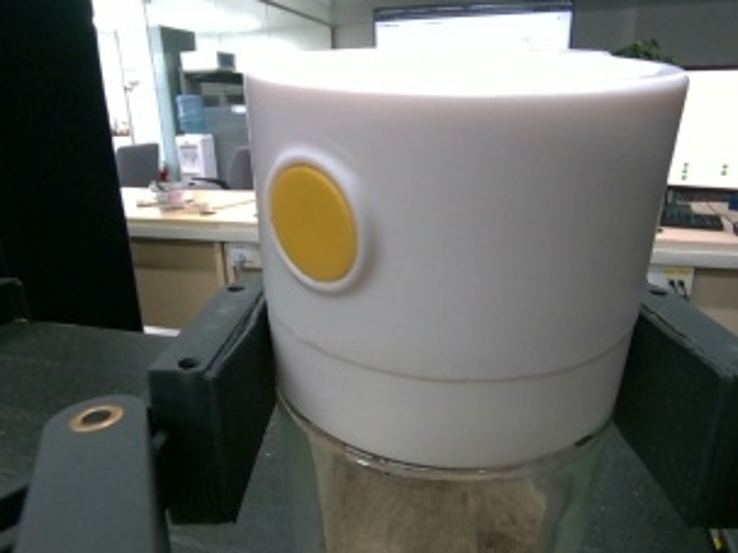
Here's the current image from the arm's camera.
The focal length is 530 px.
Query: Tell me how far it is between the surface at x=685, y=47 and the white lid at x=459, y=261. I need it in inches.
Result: About 220.9 in.
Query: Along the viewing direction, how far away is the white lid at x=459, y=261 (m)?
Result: About 0.058 m.
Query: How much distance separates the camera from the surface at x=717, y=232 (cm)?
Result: About 142.3 cm.
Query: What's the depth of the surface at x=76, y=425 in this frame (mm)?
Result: About 66 mm.
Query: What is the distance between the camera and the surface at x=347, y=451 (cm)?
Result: About 7.4 cm.
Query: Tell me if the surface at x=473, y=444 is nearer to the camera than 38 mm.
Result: No.
